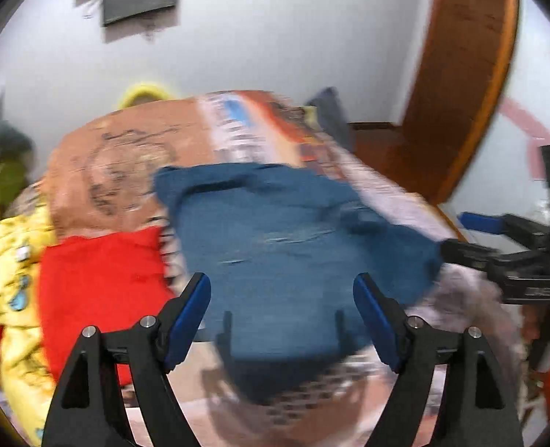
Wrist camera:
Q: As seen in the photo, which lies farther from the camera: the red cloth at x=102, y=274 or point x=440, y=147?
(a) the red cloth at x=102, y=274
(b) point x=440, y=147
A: (b) point x=440, y=147
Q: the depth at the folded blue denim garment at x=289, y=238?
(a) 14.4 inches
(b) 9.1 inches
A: (b) 9.1 inches
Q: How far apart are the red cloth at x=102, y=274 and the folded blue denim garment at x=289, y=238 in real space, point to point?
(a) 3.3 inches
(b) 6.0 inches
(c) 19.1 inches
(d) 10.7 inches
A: (d) 10.7 inches
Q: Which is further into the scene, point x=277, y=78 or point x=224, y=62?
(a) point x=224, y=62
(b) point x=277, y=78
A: (b) point x=277, y=78
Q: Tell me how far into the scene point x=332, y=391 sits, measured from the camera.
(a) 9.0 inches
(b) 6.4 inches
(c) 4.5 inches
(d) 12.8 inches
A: (b) 6.4 inches
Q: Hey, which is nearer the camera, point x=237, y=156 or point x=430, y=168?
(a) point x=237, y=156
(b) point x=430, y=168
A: (a) point x=237, y=156
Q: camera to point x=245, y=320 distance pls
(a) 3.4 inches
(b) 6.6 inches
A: (b) 6.6 inches
